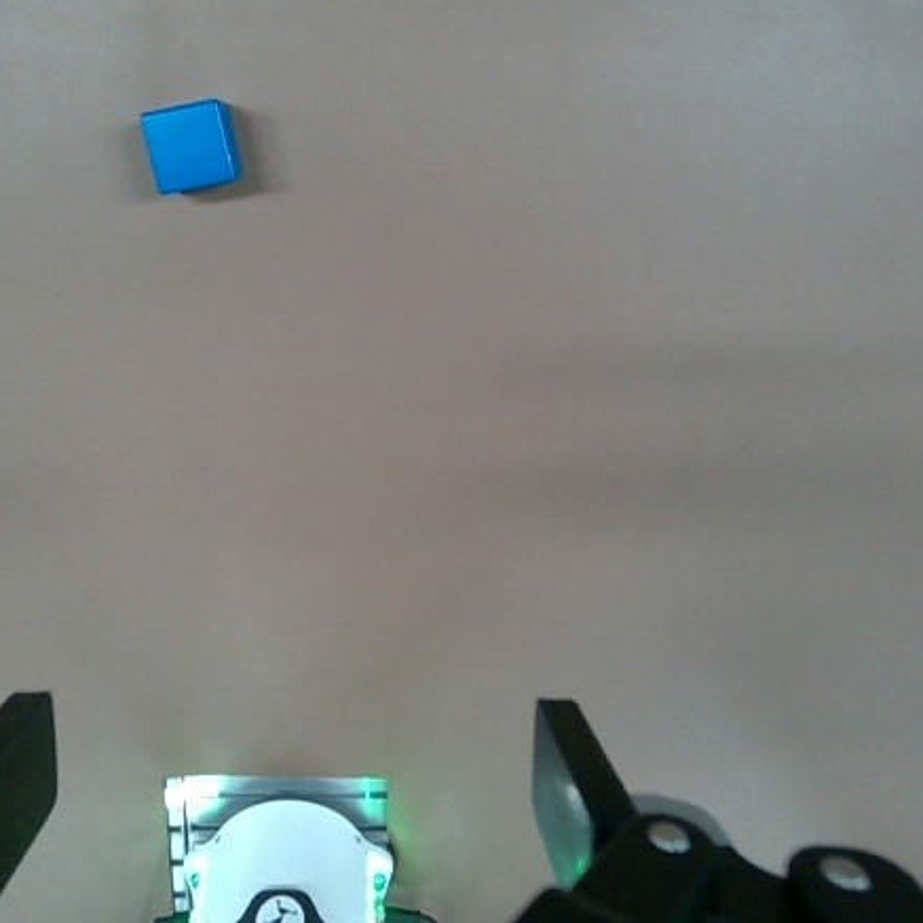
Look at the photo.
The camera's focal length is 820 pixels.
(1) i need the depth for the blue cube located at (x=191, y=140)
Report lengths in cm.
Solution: roughly 50.4 centimetres
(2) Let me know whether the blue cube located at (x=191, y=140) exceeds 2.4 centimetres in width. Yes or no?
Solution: yes
